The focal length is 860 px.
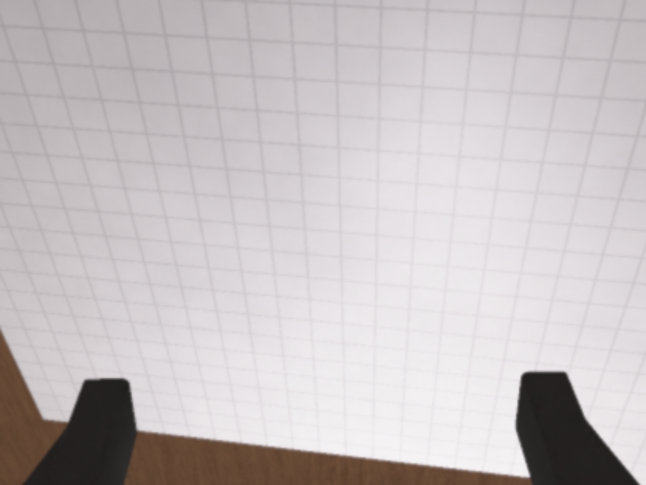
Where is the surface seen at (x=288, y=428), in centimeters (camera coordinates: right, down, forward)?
(-3.1, 17.1, 79.0)

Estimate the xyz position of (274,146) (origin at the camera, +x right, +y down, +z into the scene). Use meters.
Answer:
(-0.031, -0.062, 0.548)

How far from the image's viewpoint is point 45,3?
49.6 cm

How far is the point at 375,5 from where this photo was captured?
46.5 centimetres

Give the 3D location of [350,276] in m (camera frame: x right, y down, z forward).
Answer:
(0.020, 0.025, 0.627)

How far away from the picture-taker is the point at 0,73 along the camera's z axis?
1.768ft

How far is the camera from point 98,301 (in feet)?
2.279

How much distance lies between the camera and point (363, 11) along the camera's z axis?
0.469m

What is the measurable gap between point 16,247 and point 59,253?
3.5cm

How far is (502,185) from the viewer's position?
0.542 m

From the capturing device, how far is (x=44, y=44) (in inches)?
20.36

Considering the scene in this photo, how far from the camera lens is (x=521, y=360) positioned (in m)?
0.667

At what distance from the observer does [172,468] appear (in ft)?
7.244
